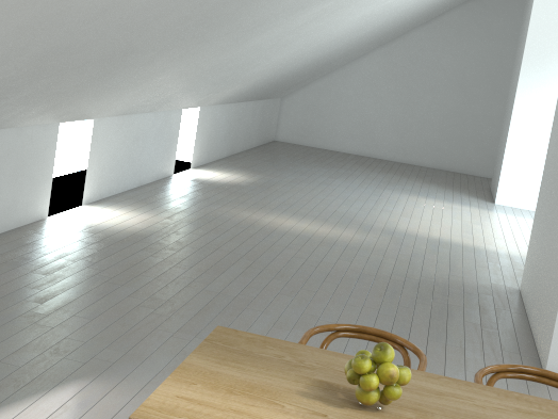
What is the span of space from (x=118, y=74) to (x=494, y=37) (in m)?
12.6

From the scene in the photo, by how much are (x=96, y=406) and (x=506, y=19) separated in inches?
620

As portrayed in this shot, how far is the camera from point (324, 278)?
26.9ft

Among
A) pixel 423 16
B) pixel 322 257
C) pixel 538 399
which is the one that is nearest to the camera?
pixel 538 399

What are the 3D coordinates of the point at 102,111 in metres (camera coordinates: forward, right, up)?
(9.30, -1.76, 0.98)

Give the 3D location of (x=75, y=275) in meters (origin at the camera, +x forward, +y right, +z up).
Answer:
(6.98, -1.52, -0.49)

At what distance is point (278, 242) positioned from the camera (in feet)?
30.9

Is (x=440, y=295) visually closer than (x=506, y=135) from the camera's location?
Yes

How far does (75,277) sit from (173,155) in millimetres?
5771

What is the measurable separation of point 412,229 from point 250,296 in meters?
4.66

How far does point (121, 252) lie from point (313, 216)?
3737 millimetres

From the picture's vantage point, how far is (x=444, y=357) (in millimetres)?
6525

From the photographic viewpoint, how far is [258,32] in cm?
929

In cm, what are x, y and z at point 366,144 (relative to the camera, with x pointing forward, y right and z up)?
(1956, 180, 135)

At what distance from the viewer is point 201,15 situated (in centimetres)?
706

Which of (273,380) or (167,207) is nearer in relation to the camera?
(273,380)

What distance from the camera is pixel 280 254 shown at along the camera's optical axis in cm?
890

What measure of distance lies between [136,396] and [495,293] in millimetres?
4699

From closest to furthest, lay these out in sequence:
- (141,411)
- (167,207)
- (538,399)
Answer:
(141,411), (538,399), (167,207)

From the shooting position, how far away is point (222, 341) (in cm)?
346

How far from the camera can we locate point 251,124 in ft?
56.6

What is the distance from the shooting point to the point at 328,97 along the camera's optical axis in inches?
770

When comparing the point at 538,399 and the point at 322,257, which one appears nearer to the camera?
the point at 538,399
